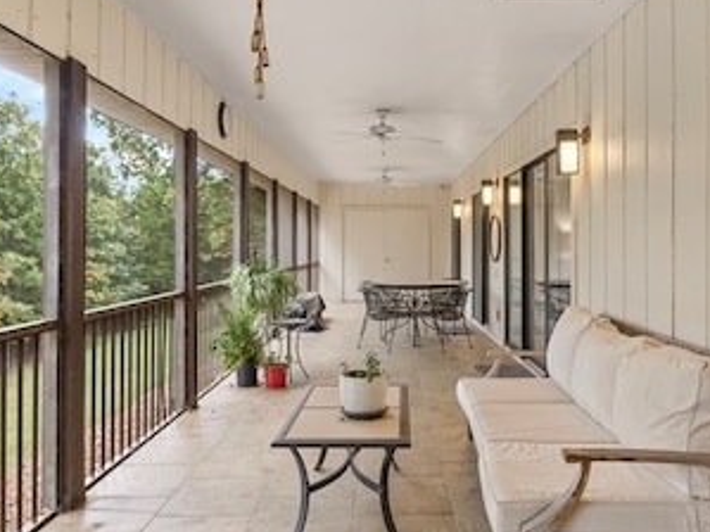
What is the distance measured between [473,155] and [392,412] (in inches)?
284

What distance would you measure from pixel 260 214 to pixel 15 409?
5585 millimetres

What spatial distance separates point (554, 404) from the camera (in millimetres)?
3333

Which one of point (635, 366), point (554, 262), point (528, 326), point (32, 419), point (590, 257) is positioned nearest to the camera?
point (635, 366)

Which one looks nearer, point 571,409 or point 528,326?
point 571,409

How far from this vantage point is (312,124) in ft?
24.0

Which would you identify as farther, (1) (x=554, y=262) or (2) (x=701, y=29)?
(1) (x=554, y=262)

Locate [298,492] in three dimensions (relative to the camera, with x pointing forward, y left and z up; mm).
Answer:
(3397, 286, -1179)

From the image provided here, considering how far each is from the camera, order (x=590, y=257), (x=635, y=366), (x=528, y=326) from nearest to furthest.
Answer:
1. (x=635, y=366)
2. (x=590, y=257)
3. (x=528, y=326)

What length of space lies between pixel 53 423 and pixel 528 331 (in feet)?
16.6

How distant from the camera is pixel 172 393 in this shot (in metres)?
5.02

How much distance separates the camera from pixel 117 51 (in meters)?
3.57

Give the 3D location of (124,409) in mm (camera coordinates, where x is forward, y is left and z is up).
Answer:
(4130, 1437, -898)

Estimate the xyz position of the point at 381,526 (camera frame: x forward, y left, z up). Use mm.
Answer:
(2967, -130, -1187)

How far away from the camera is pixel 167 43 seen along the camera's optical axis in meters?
4.31

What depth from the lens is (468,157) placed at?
9.93 m

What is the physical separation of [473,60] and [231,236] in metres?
3.28

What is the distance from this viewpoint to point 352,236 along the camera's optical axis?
1413 cm

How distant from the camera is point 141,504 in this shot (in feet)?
10.6

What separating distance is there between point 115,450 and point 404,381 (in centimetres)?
292

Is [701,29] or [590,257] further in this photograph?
[590,257]

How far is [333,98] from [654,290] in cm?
364

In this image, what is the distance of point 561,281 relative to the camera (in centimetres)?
554
